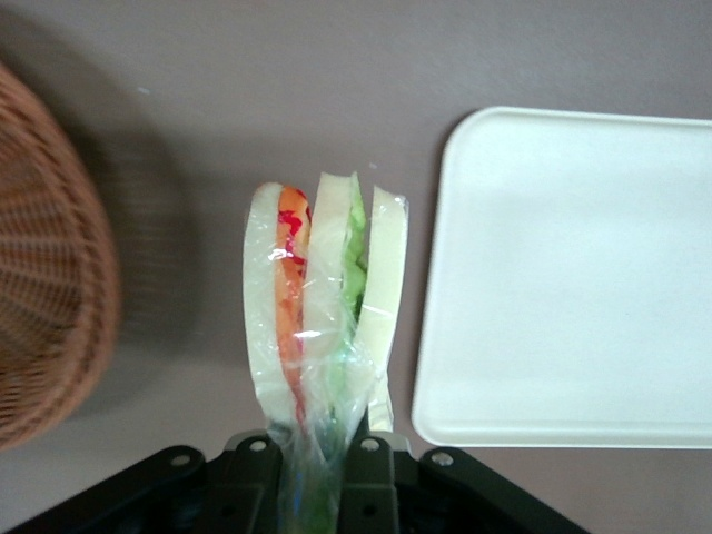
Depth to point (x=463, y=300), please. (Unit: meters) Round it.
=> 0.32m
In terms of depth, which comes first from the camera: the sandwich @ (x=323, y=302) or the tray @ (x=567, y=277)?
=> the sandwich
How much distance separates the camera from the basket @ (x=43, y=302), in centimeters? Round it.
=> 29cm
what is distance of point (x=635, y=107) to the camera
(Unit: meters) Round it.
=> 0.28m
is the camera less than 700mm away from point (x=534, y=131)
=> yep
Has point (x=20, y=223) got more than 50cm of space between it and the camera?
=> nope
